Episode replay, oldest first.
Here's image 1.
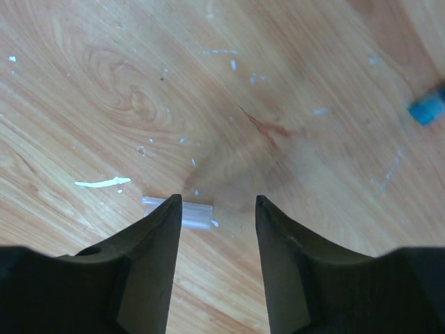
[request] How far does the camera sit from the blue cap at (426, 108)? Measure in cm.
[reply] 11.8 centimetres, roughly.
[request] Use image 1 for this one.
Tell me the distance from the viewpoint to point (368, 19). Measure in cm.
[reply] About 10.6 centimetres from the camera.
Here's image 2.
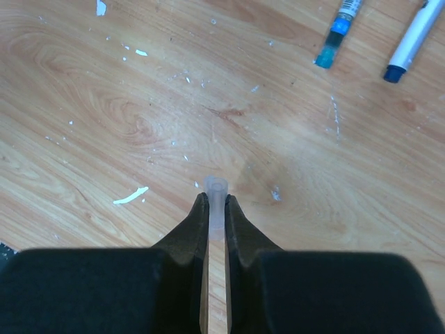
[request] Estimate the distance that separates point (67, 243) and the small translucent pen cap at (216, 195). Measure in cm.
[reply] 17.3 centimetres or so.
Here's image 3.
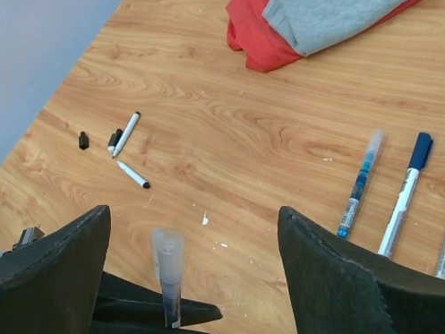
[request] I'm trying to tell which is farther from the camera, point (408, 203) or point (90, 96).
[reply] Point (90, 96) lies farther out.
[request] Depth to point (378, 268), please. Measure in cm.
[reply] Somewhere near 8.6 centimetres.
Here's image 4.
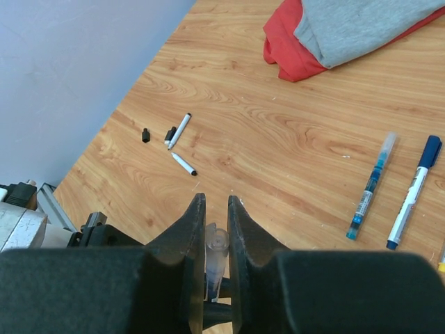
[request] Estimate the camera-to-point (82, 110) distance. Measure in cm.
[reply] Roughly 70.9 centimetres from the viewpoint.
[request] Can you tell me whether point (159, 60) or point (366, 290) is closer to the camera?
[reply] Point (366, 290) is nearer the lens.
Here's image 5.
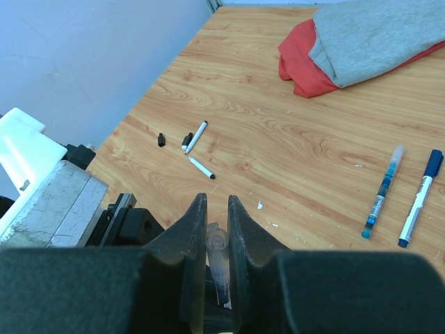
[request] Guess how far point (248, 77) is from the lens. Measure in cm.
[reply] It's 60.4 centimetres away.
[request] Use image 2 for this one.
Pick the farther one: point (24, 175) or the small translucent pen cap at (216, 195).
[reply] It would be point (24, 175).
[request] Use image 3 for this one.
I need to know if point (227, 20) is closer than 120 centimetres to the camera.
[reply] yes
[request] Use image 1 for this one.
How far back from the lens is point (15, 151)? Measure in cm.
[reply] Its depth is about 14.8 centimetres.
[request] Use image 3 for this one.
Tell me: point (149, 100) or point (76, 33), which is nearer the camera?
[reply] Point (149, 100) sits closer.
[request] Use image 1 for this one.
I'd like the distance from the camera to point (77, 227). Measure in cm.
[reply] 17.9 centimetres.
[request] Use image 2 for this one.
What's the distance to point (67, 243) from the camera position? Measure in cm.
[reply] 23.4 centimetres from the camera.
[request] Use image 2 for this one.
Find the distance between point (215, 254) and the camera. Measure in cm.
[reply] About 21.1 centimetres from the camera.
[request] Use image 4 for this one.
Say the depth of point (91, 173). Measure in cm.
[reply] Somewhere near 63.2 centimetres.
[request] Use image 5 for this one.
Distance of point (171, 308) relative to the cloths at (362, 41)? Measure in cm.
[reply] Looks like 54.2 centimetres.
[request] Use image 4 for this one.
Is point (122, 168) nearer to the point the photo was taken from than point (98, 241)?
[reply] no
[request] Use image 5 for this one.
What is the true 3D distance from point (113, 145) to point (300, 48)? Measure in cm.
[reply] 49.1 centimetres
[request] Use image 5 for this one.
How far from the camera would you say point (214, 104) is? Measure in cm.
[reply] The depth is 60.5 centimetres.
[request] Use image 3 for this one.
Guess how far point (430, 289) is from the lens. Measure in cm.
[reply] Maybe 6.9 centimetres.
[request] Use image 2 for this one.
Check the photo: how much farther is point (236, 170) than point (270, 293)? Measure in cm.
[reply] About 16.1 centimetres further away.
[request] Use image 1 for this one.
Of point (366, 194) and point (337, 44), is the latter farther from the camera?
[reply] no
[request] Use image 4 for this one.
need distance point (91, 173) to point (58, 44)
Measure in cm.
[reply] The distance is about 30.8 centimetres.
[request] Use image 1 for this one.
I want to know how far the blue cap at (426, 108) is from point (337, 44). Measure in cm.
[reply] Close to 5.0 centimetres.
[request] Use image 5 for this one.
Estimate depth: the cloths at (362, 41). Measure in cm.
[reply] I'd estimate 46.5 centimetres.
